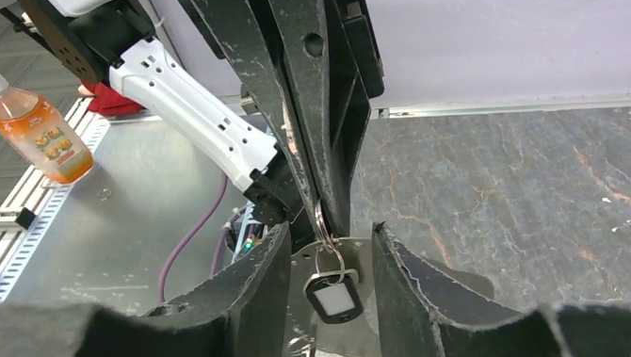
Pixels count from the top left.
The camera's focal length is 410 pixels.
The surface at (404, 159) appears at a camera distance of 640 mm.
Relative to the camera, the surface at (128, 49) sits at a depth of 449 mm.
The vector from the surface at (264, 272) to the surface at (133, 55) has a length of 424 mm.
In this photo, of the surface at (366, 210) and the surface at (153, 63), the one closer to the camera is the surface at (153, 63).
